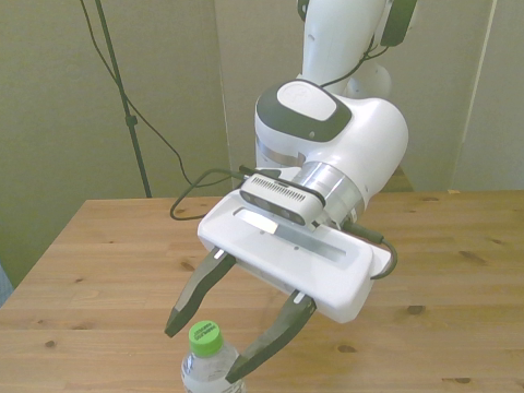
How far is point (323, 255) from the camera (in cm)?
40.0
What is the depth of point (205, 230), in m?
0.461
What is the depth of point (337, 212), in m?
0.424
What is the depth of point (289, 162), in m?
0.499
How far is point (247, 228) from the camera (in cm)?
44.7
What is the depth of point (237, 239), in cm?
44.0
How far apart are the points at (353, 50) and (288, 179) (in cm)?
27.8
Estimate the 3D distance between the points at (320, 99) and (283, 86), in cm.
4.7
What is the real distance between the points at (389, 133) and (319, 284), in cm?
19.6
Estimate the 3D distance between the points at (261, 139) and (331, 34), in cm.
21.2
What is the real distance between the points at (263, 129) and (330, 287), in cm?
20.3
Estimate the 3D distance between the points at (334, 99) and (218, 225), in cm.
18.7
